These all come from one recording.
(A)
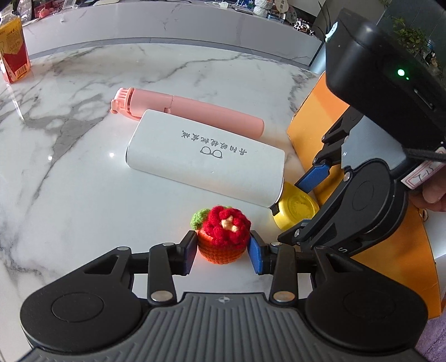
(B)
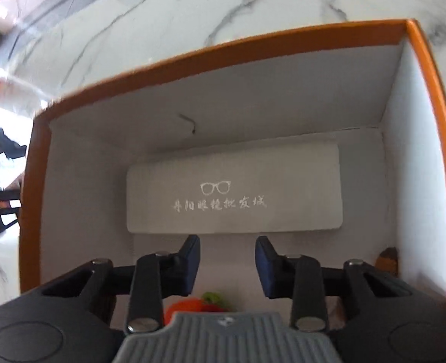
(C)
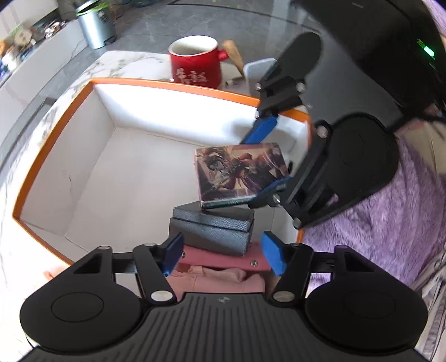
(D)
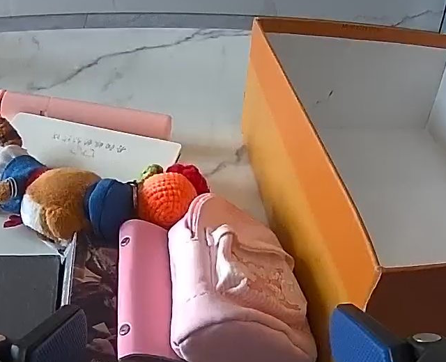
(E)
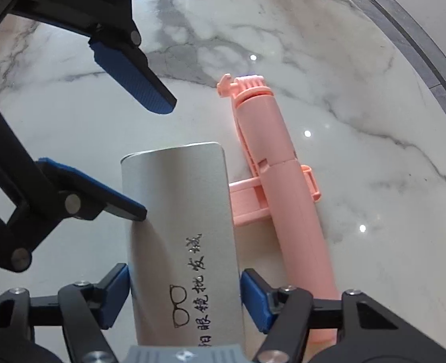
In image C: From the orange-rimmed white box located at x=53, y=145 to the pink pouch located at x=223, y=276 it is 23 cm.
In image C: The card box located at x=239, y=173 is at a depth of 16 cm.
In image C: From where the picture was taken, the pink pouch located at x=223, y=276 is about 13 cm away.
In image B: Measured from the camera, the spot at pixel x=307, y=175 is 17 cm away.
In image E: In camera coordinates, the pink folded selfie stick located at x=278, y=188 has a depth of 17 cm.
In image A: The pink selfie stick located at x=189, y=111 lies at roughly 21 cm from the camera.
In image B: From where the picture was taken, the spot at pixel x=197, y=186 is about 19 cm away.
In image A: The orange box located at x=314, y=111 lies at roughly 23 cm from the camera.
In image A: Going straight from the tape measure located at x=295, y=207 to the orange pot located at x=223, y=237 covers 10 cm.
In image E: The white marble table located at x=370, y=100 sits 26 cm from the camera.
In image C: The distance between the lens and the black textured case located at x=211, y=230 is 15 cm.
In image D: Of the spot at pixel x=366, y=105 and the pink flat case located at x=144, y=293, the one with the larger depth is the spot at pixel x=366, y=105.
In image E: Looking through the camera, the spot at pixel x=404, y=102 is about 27 cm away.
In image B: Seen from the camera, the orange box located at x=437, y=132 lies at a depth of 8 cm.
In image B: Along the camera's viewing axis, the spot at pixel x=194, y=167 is 19 cm out.
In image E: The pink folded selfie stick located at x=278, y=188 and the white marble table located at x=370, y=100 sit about 17 cm from each other.
